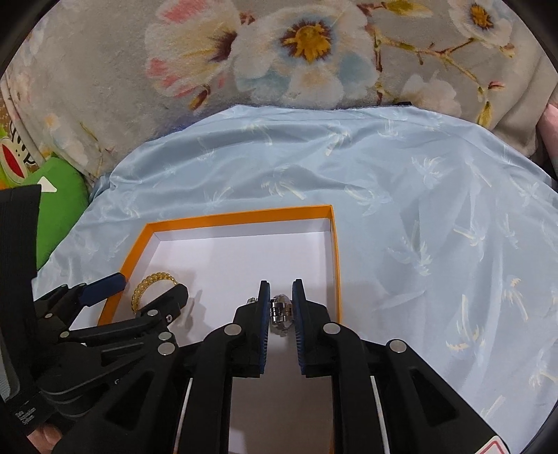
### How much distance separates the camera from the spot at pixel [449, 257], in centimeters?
Looks like 13.8 cm.

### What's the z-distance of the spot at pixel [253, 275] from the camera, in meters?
0.180 m, roughly.

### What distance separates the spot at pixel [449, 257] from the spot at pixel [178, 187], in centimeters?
I get 33.5 cm.

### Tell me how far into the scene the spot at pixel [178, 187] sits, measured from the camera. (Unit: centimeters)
Somewhere near 28.5 cm.

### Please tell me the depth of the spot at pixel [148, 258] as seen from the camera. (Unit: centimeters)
The camera is 21.4 cm from the spot at pixel [148, 258].

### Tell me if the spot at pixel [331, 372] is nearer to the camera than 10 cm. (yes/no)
yes

